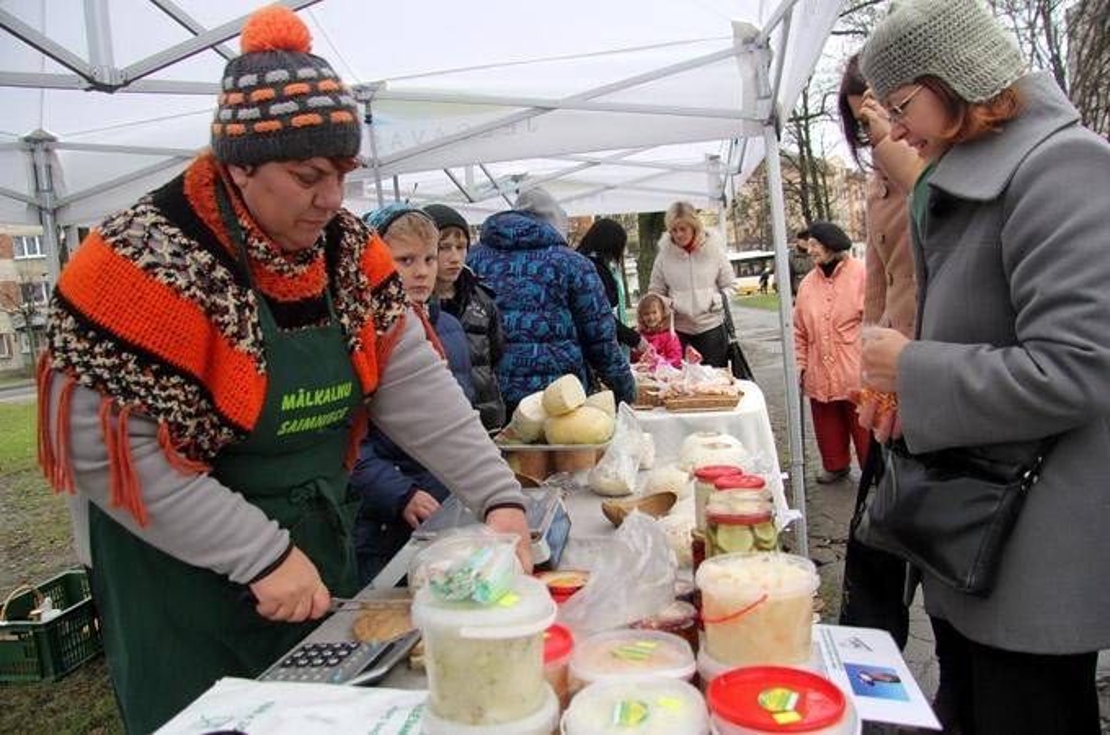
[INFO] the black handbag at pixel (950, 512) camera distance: 1717 millimeters
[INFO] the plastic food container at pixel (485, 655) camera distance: 1252 millimeters
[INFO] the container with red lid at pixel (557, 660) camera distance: 1376 millimeters
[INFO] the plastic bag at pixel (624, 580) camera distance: 1586 millimeters
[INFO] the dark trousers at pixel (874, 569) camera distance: 2356 millimeters
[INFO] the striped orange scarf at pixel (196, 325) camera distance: 1585 millimeters
